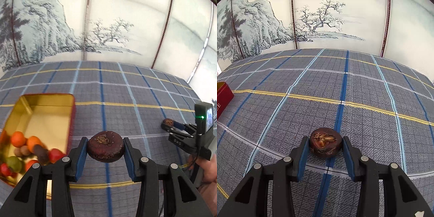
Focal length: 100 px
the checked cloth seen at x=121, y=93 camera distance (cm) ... 34.9
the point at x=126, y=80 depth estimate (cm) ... 41.8
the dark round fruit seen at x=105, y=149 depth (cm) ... 9.4
